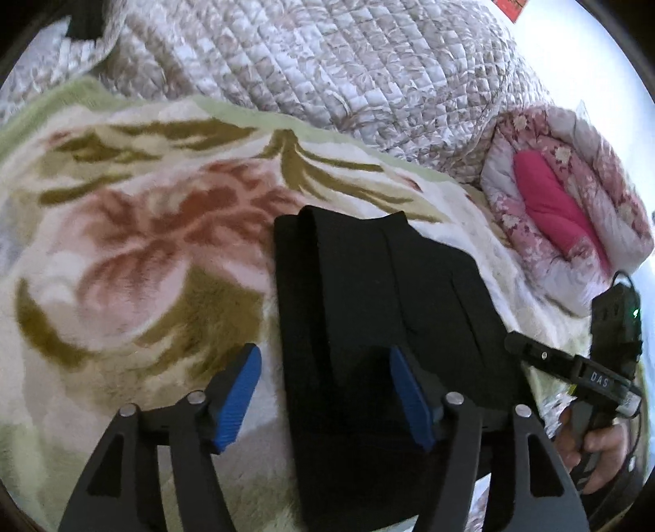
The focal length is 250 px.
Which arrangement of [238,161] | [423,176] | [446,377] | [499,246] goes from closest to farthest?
[446,377], [238,161], [499,246], [423,176]

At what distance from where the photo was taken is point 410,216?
0.928 ft

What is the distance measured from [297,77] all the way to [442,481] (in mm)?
465

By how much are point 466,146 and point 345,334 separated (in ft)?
1.835

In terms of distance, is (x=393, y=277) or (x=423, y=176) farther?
(x=423, y=176)

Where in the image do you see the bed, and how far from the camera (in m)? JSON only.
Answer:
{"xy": [135, 254], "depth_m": 0.131}

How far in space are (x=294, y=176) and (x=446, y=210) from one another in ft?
0.826

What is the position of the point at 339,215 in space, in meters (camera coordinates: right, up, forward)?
(0.010, 0.041, 0.154)

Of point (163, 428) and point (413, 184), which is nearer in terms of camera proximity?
point (163, 428)

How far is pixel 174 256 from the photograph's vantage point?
136 millimetres

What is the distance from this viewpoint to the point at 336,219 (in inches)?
5.92

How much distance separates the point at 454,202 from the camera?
0.382 meters

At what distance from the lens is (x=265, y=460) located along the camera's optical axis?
8.9 cm

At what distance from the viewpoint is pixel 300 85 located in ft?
1.037

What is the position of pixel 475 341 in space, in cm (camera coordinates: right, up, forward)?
(11.0, -4.3, 15.4)

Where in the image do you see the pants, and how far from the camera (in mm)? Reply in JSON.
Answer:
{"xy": [381, 312], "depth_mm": 134}

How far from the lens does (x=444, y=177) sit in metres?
0.432

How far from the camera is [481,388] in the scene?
133 millimetres

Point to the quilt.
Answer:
(328,61)

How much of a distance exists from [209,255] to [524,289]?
39.0cm
